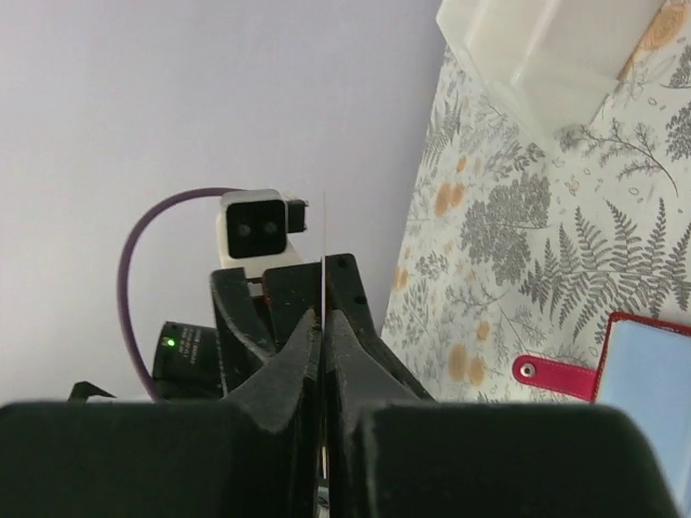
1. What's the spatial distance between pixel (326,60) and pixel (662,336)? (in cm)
64.9
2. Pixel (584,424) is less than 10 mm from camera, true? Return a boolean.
False
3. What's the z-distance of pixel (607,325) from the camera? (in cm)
30.3
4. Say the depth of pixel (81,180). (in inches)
27.7
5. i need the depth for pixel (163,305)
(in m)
0.757
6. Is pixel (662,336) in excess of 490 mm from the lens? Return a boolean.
False
